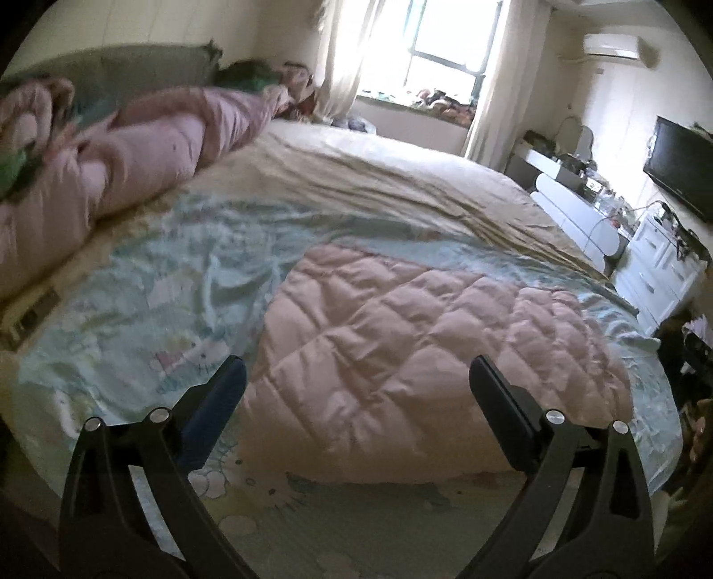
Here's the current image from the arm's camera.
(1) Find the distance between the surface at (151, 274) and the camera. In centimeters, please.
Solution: 38.4 centimeters
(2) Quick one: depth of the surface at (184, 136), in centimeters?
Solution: 57.1 centimeters
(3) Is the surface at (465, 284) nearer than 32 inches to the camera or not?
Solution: yes
